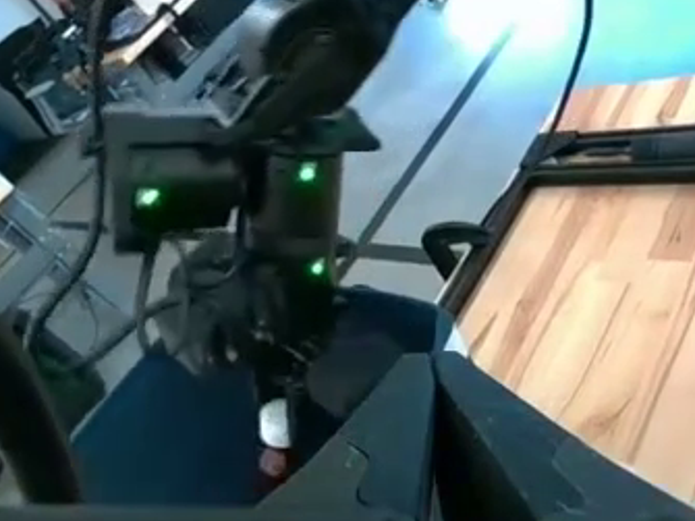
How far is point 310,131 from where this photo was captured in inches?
13.92

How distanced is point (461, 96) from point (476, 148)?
459mm

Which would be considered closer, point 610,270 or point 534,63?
point 610,270

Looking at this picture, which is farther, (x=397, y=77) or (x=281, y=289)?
(x=397, y=77)

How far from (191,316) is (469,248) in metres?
0.495

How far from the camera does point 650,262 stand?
0.661 meters

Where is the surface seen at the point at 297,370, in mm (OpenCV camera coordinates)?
(-29, 64, 394)

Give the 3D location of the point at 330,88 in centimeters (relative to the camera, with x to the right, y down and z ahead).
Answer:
(-0.8, -8.6, 33.8)

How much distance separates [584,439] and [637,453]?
4.8cm

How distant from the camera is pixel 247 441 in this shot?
573 millimetres

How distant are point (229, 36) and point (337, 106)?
343.3cm

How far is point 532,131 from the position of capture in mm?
2425

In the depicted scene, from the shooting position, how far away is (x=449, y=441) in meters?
0.086

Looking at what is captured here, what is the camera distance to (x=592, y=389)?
1.962ft

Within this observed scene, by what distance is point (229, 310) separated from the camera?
14.63 inches

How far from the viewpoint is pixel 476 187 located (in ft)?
7.803

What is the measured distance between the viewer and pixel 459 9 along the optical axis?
3620mm

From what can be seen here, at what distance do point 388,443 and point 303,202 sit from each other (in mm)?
296

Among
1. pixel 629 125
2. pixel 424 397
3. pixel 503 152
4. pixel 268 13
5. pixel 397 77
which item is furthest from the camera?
pixel 397 77

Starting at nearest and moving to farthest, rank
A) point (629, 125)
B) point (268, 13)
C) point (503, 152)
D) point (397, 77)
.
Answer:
point (268, 13) → point (629, 125) → point (503, 152) → point (397, 77)

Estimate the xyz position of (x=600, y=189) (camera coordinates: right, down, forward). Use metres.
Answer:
(0.296, -0.083, 0.774)

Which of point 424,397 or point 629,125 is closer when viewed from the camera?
point 424,397

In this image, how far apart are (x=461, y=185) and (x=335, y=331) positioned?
2104 mm
